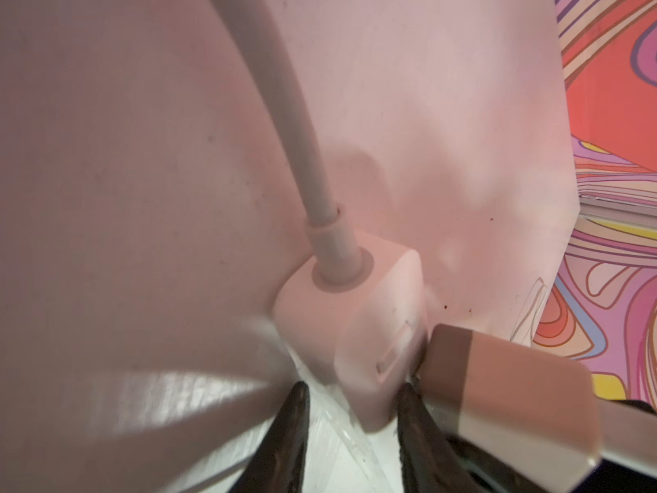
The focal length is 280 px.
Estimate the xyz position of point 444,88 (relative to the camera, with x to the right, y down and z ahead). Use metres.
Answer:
(0.047, -0.059, 0.107)

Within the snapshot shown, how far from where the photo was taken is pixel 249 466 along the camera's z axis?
64 mm

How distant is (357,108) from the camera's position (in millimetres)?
81

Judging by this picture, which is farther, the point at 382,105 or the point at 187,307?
the point at 382,105

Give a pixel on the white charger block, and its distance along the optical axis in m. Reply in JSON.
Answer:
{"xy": [350, 308], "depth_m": 0.066}

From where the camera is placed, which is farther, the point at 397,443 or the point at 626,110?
the point at 626,110

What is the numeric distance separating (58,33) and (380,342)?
82mm

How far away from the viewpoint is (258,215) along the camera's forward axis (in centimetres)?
7.1

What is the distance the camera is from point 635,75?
0.231 meters

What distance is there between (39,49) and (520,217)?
0.282 meters

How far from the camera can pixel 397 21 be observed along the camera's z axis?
0.081m

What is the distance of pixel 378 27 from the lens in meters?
0.078

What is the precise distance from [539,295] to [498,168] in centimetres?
37.1

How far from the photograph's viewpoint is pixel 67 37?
43 millimetres

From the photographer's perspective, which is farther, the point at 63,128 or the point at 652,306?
the point at 652,306

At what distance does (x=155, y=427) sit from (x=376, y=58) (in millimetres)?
109

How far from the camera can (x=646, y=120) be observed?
27.6cm

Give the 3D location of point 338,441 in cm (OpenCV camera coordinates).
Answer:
(0.5, 8.5, 12.9)
